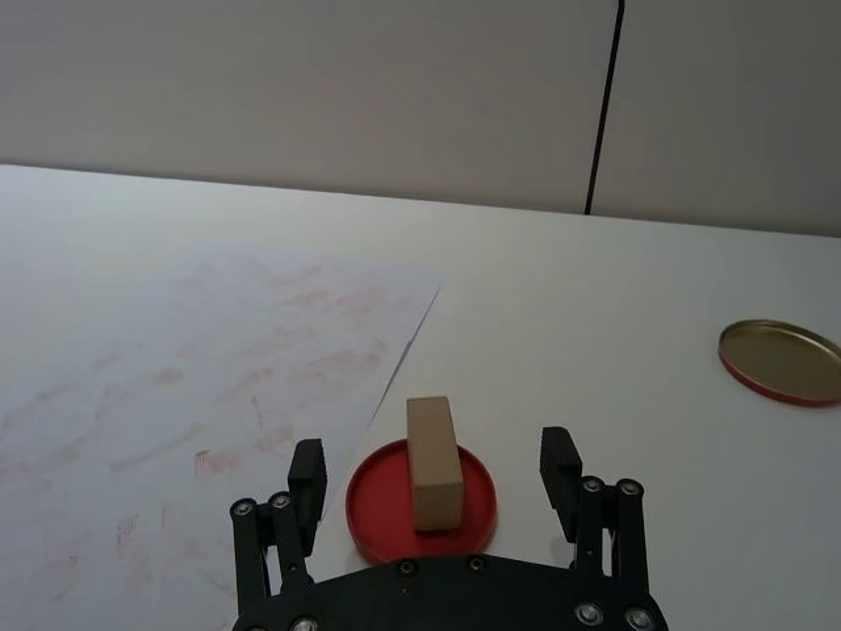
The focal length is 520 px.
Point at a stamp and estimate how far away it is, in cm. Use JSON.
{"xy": [431, 460], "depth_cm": 19.9}
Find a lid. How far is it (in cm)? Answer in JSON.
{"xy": [779, 362], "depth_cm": 28.3}
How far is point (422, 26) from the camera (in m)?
0.378
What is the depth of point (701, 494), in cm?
22.8
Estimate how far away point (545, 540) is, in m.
0.215
